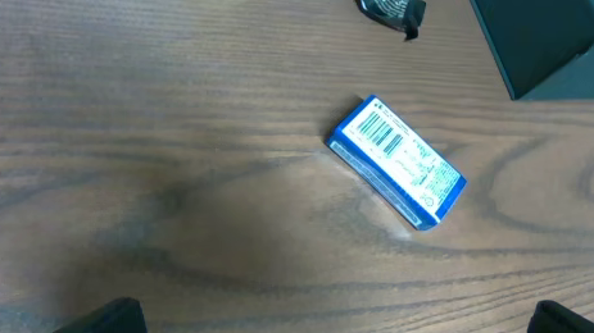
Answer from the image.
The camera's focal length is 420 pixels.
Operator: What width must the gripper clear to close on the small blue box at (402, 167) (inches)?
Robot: 1.5 inches
